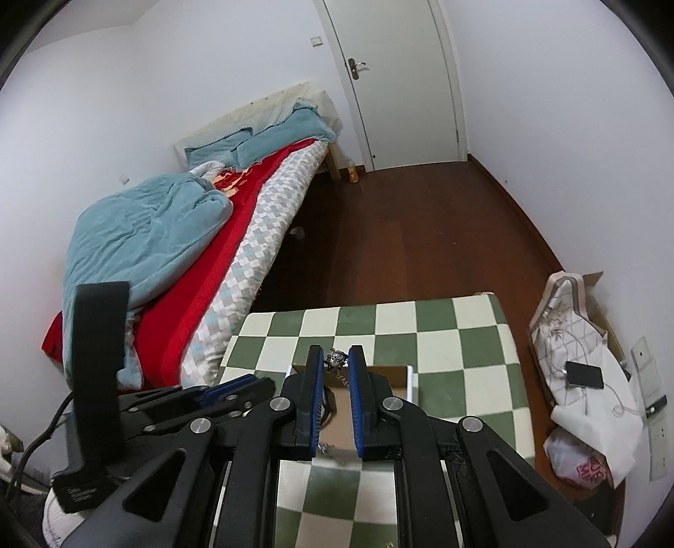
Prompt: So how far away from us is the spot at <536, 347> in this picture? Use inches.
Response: 23.4

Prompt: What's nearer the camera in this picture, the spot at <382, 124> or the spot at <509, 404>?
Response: spot at <509, 404>

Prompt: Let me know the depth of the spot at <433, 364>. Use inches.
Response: 15.4

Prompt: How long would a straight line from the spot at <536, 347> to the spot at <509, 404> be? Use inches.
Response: 17.8

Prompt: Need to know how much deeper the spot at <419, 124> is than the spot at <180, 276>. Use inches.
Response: 42.1

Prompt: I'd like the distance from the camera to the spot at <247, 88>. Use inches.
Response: 65.2

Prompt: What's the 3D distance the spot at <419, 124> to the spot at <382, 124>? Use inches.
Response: 12.5

